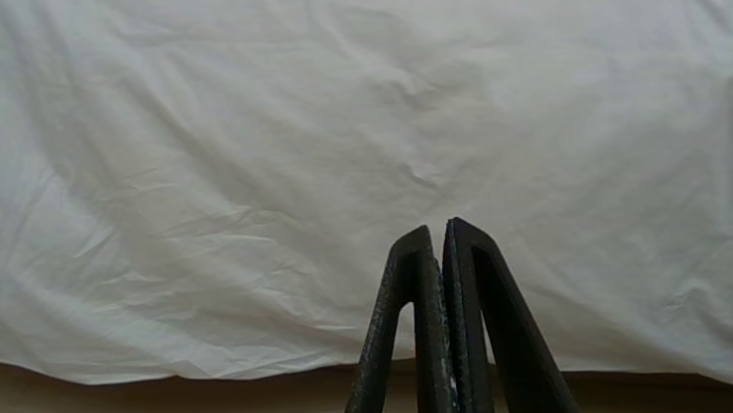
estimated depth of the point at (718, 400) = 85.0 cm
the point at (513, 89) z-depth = 56.6 cm
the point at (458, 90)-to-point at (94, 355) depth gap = 10.0 cm
